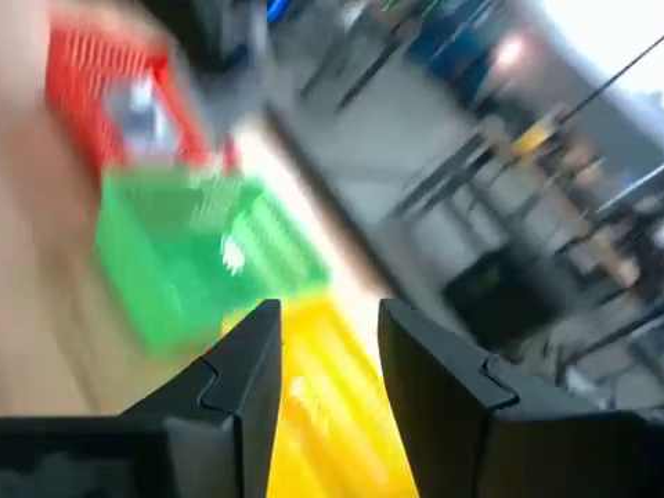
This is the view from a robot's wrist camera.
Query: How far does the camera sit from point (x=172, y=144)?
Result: 35.9 centimeters
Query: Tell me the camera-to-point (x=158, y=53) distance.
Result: 39.5 centimeters
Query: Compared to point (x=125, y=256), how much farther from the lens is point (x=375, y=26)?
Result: 315.0 centimeters
